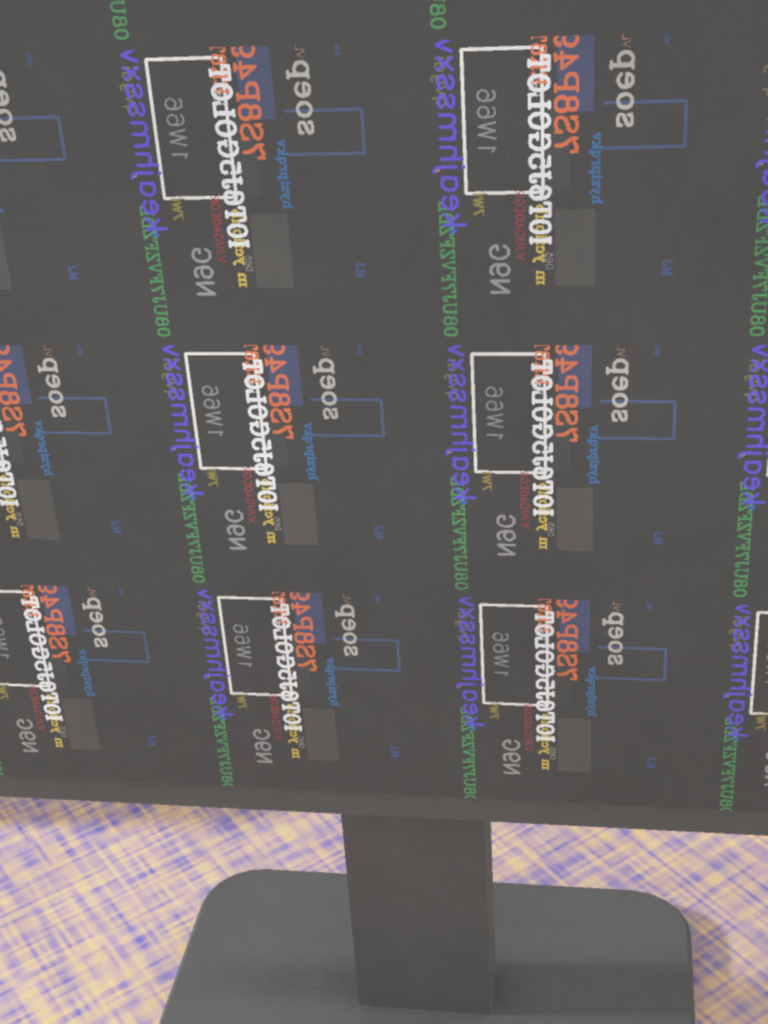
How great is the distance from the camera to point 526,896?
2.169ft

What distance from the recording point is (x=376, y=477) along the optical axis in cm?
47.8

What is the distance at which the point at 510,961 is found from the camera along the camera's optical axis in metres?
0.63

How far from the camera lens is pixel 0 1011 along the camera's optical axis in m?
0.63

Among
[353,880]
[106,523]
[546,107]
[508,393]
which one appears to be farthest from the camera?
[353,880]

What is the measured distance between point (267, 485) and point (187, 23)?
0.15 m

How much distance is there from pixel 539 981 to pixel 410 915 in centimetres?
7.5

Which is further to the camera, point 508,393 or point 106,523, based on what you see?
point 106,523

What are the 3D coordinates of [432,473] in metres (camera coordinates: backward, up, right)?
(-0.474, 0.012, 0.016)

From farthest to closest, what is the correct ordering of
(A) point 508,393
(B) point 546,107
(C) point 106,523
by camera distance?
(C) point 106,523 → (A) point 508,393 → (B) point 546,107

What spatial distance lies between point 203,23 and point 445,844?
12.31 inches

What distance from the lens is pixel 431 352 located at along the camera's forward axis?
453 millimetres

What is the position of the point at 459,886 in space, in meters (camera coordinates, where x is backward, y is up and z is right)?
(-0.571, -0.146, 0.029)

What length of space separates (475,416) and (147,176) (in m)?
0.12

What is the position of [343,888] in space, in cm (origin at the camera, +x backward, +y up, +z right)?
(-67.3, -17.3, -1.9)

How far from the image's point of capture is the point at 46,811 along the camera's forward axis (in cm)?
74.9

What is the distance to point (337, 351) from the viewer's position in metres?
0.46

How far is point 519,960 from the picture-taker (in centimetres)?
62.8

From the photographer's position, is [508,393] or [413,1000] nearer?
[508,393]

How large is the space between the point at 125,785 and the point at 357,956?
0.404 ft

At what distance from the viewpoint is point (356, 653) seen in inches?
20.18

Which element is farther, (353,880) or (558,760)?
(353,880)

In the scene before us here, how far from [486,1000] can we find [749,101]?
373 millimetres
